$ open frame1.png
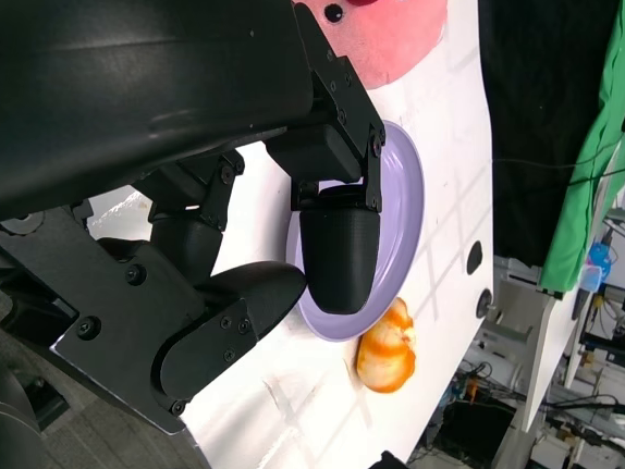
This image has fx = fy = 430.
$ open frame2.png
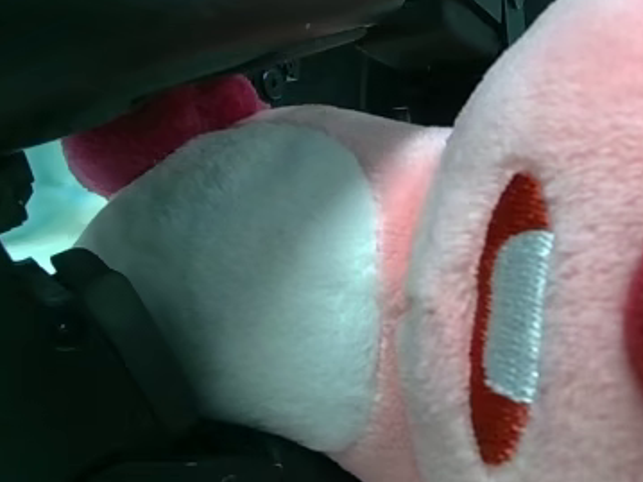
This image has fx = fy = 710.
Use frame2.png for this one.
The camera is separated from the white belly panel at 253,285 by 3.6 in.
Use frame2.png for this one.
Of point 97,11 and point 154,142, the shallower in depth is point 97,11.
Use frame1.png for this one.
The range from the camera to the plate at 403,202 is 18.0 in.
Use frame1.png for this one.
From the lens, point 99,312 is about 3.0 in away.
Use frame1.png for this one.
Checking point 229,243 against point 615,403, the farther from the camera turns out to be point 615,403.
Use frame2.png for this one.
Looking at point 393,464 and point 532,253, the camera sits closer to point 532,253.
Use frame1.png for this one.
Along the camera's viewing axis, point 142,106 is 2.4 in out.
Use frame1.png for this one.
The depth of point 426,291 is 23.4 in.
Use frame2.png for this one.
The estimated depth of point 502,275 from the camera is 2.8 in.
